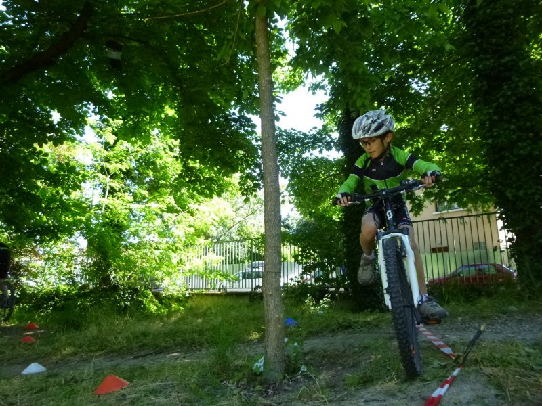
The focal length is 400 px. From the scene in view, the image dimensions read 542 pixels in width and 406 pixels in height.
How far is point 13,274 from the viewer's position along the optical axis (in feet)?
50.0

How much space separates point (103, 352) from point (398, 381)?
518cm

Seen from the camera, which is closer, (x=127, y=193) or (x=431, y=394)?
(x=431, y=394)

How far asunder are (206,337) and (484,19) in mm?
7956

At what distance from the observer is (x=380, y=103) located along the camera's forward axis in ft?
33.9

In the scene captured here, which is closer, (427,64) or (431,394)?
(431,394)

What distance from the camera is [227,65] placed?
25.7 feet

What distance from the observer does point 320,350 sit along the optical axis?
4.57m

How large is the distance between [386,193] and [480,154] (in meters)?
7.82

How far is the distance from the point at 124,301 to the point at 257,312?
4.20 metres

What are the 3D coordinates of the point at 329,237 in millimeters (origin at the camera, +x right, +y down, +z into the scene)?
(1562, 930, 10711)

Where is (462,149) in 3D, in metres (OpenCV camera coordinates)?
(5.05, -1.40, 10.61)

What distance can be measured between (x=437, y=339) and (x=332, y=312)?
3844 millimetres

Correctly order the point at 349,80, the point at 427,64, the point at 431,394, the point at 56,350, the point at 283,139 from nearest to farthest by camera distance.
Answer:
the point at 431,394 → the point at 349,80 → the point at 56,350 → the point at 427,64 → the point at 283,139

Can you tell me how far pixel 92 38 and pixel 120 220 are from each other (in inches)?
189

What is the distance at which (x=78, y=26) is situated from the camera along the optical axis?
6.69 m

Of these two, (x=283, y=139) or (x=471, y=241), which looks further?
(x=283, y=139)

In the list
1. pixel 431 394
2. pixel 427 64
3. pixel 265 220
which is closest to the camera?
pixel 431 394

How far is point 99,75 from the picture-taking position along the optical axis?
783cm

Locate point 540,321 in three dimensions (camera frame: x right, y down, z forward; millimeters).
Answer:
(3681, 1612, 5480)

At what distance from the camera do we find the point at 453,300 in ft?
27.4

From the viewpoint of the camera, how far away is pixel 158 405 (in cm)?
315

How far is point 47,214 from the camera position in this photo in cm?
920
